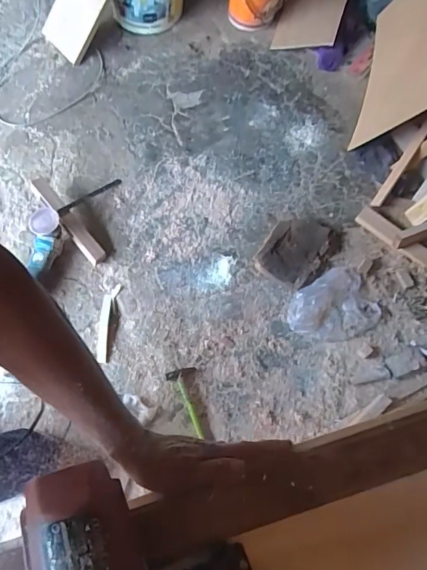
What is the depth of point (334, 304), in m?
1.219
